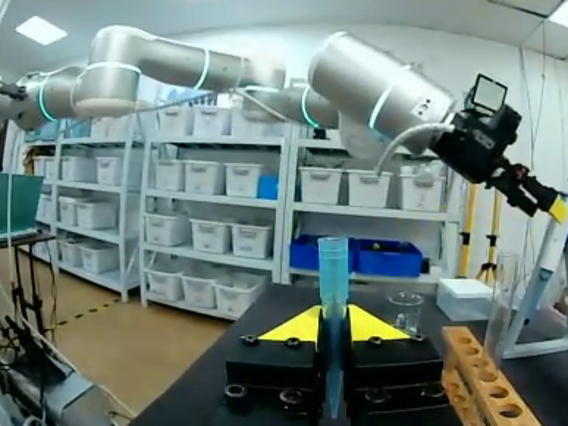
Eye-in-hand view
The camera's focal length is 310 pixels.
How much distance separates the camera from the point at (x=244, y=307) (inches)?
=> Roughly 82.4in.
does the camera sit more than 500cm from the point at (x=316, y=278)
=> No.
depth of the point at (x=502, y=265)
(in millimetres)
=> Roughly 211mm.
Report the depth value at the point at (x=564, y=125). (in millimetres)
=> Roughly 1938mm.
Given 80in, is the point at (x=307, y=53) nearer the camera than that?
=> No.
